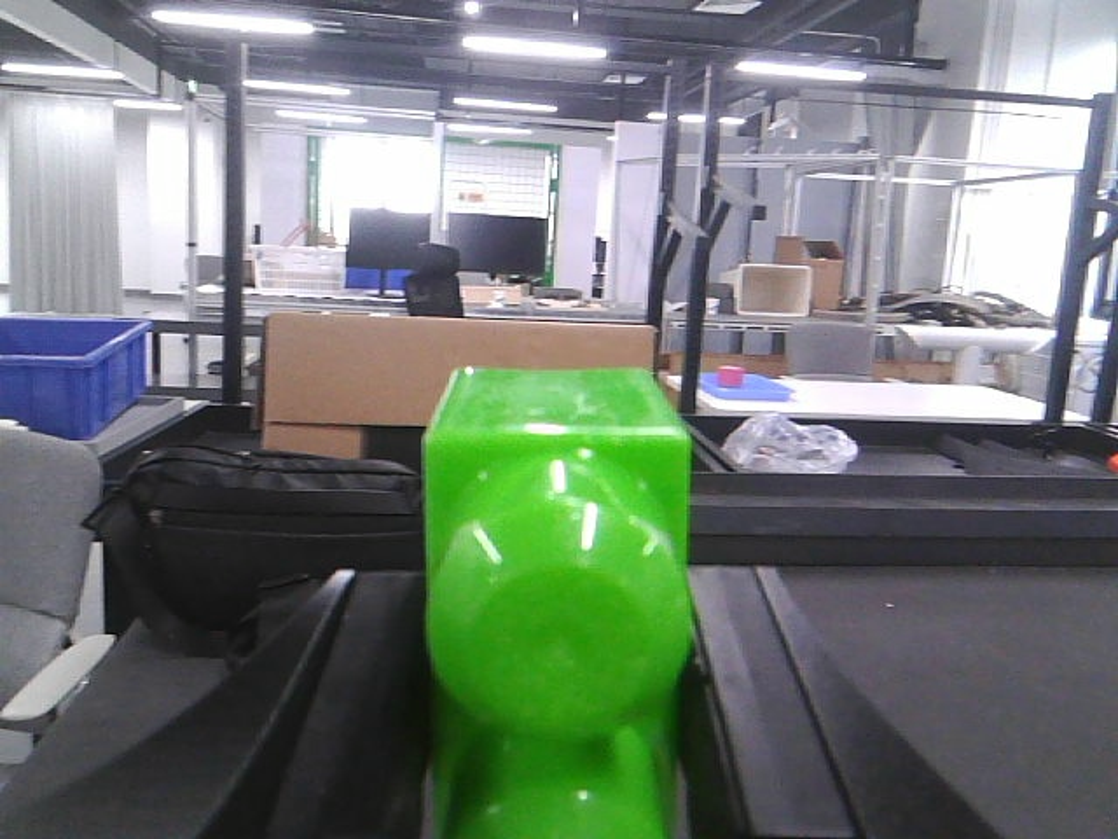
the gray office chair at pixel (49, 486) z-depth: 1144mm
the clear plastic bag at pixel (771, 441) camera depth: 1760mm
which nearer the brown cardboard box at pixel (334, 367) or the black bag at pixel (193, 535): the black bag
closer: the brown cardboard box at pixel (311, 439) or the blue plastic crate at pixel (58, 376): the brown cardboard box
